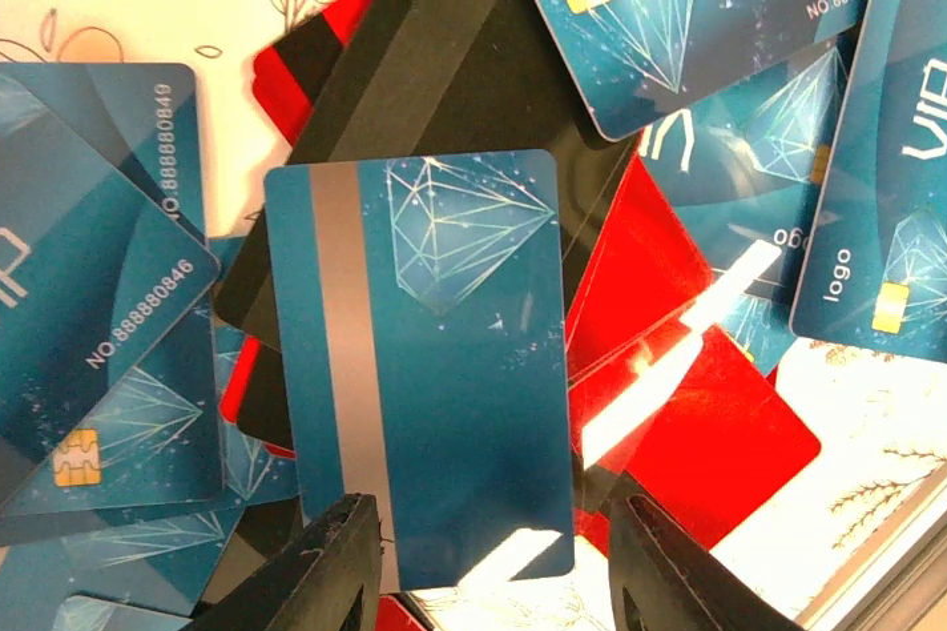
Teleop here, how wide is the blue card at (415, 238) so I can set the jaws? Answer in mm. Reply in plain English.
Side to side, the width of the blue card at (415, 238) is about 53 mm.

Give the depth of the blue card at (415, 238) relative to the camera. Answer in mm. Reply in plain English.
Along the camera's viewing axis, the blue card at (415, 238) is 107 mm out.

How long do you think the blue card at (415, 238) is? Answer in mm. Reply in plain English.
The longest measurement of the blue card at (415, 238) is around 85 mm.

